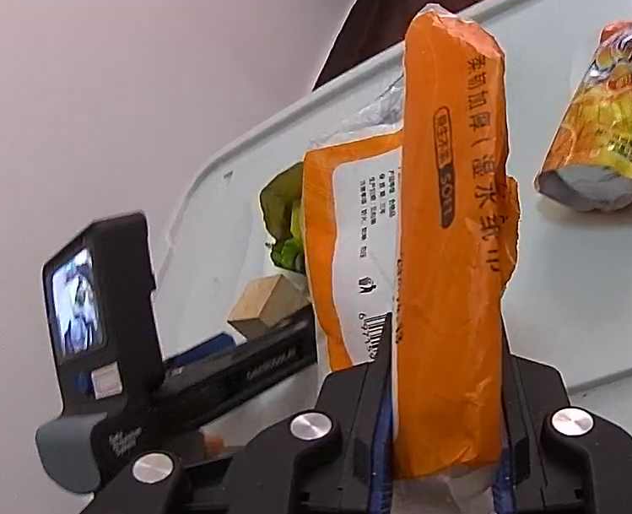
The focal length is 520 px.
Estimate the distance from the camera to pixel x=623, y=189. [mm]
Answer: roughly 205 mm
Please determine how far apart pixel x=521, y=433 and pixel x=465, y=200 are. [mm]
Answer: roughly 39 mm
Could you tell me how far apart pixel x=116, y=493 and pixel x=253, y=198 really are? [mm]
Answer: roughly 450 mm
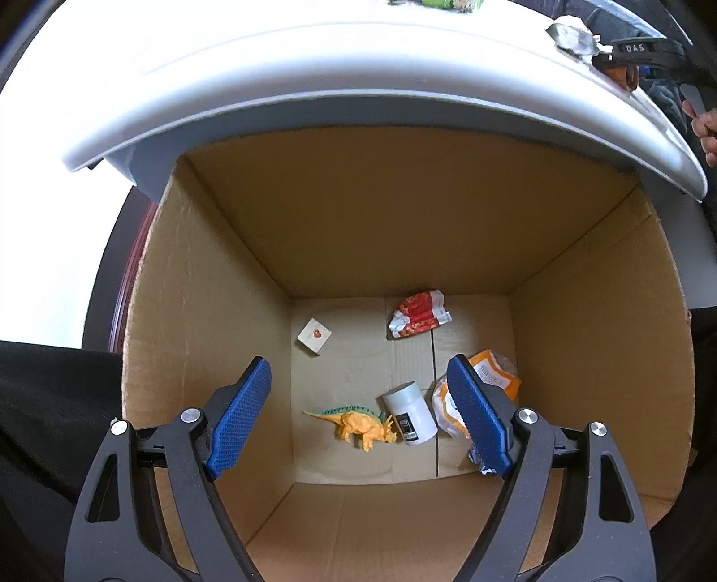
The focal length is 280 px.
Estimate the distance from the camera to pixel x=500, y=327. [mm]
Answer: roughly 360 mm
Please determine how far apart pixel x=340, y=200 and pixel x=352, y=178 are. [mm]
Answer: roughly 23 mm
Could you tell me how far apart pixel x=340, y=190 and pixel x=484, y=361 really are? [mm]
Answer: roughly 296 mm
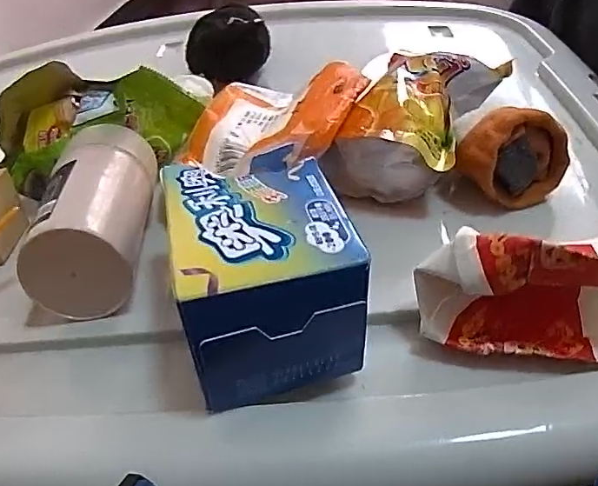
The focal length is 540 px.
Estimate the distance from the camera to pixel x=521, y=90. [mm]
Answer: roughly 350 mm
Please determine how far apart pixel x=139, y=271 and pixel x=521, y=407 are. [mm]
Answer: roughly 164 mm
Could you tell me how far apart pixel x=526, y=194 and pixel x=570, y=338 really are? [mm]
Answer: roughly 92 mm
